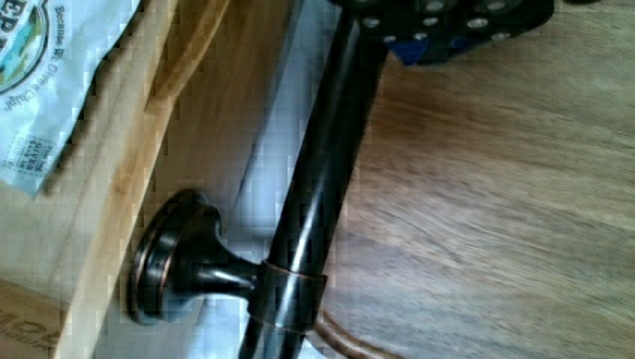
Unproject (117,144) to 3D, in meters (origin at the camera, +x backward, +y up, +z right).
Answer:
(-0.255, 0.017, -0.114)

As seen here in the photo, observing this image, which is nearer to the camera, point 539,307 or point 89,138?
point 539,307

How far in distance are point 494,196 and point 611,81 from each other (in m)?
0.079

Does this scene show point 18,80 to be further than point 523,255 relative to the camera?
Yes

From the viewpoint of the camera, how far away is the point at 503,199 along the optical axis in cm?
22.6

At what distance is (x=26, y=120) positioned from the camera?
25.5 cm

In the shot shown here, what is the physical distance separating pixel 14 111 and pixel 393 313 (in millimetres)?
230

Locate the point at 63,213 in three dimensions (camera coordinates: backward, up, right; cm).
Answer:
(-25.4, -2.1, -14.3)

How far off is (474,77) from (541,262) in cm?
9.6

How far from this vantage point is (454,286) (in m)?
0.224

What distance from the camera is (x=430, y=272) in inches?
8.90

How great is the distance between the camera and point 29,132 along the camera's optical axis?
0.254 meters

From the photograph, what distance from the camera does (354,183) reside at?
0.773 feet

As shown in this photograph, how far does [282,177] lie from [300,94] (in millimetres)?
44

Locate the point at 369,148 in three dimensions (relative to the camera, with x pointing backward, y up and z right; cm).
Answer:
(-23.7, 1.3, 2.3)

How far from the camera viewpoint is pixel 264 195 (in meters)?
0.238

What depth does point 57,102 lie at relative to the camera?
25.4cm

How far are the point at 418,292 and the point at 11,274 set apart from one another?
220 mm

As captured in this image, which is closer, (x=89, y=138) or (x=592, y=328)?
(x=592, y=328)

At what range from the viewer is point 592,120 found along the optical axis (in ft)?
0.736

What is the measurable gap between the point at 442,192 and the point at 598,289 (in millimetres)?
83
